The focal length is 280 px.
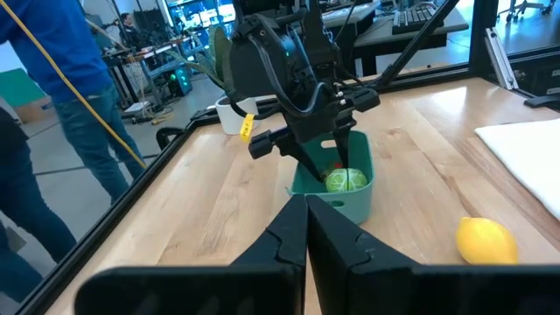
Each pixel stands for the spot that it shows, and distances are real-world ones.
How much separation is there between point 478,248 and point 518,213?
0.349 feet

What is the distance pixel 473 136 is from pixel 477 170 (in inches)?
3.98

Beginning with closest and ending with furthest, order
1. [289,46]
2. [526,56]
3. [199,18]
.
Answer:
[289,46]
[526,56]
[199,18]

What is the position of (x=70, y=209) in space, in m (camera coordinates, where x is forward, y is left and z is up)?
(2.380, 1.799, -0.418)

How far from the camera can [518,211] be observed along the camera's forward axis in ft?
1.000

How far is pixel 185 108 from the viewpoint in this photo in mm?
4035

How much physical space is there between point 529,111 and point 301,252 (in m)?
0.599

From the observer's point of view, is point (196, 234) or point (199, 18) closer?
point (196, 234)

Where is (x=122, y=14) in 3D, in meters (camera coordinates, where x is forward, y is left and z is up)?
(3.988, 2.280, 2.076)

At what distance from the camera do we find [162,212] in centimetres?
45.3

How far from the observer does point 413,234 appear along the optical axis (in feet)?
1.013

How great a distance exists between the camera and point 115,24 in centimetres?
377.5

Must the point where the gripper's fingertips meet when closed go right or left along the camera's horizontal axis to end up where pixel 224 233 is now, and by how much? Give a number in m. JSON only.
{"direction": "left", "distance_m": 0.087}

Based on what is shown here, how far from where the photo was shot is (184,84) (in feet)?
15.751

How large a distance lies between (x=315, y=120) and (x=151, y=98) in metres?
4.785

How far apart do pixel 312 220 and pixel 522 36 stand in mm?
4219

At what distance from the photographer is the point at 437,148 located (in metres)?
0.442

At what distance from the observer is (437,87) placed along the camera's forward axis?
0.663m

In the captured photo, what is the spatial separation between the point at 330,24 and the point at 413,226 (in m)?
0.885

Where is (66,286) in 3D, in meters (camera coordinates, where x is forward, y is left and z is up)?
(0.351, 0.270, -0.158)

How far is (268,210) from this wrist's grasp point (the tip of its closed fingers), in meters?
0.297

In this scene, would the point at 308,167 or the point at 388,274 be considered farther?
the point at 308,167

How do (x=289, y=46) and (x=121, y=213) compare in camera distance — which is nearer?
(x=289, y=46)

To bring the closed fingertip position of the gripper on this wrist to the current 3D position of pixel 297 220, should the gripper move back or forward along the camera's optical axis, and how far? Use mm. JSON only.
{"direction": "back", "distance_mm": 28}

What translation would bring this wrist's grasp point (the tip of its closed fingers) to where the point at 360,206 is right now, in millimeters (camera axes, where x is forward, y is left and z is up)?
(207, -77, -33)

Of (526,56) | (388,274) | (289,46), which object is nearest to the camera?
(388,274)

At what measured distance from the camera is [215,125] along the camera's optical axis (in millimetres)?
763
